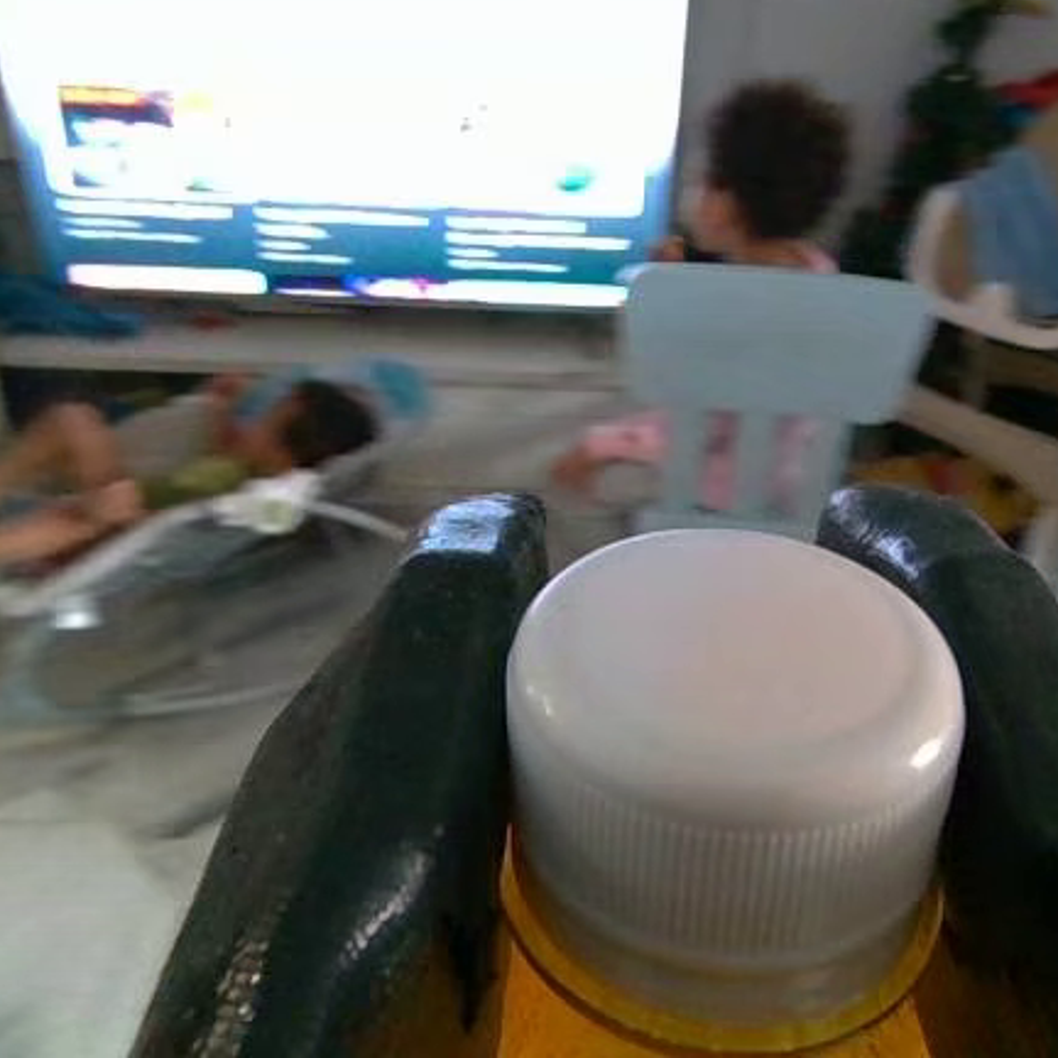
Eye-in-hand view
Prompt: Quick check: width of the white cap? No need to be exact.
Response: 1 inch

Prompt: What's the camera's distance to the white cap?
[1] 18 inches
[2] 9 inches
[3] 5 inches
[4] 2 inches
Response: [4]

